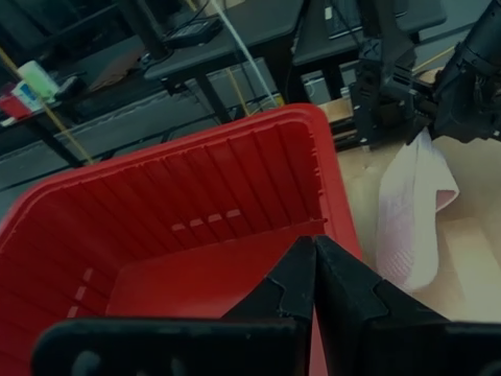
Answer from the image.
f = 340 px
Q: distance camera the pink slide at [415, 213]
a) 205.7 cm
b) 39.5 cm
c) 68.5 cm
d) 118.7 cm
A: b
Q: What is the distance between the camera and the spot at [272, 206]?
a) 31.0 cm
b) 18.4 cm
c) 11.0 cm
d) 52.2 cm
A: d
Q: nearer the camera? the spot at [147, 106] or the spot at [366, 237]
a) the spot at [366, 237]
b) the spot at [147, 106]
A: a
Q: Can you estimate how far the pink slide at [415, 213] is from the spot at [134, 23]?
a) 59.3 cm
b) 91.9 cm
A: b
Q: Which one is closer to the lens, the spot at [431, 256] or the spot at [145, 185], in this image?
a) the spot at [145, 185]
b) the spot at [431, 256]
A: b
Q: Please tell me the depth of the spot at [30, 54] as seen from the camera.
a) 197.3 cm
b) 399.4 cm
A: b
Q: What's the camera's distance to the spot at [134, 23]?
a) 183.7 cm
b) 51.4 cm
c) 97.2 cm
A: c
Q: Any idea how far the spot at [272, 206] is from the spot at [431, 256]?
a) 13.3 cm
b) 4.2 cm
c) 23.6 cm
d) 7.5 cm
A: c
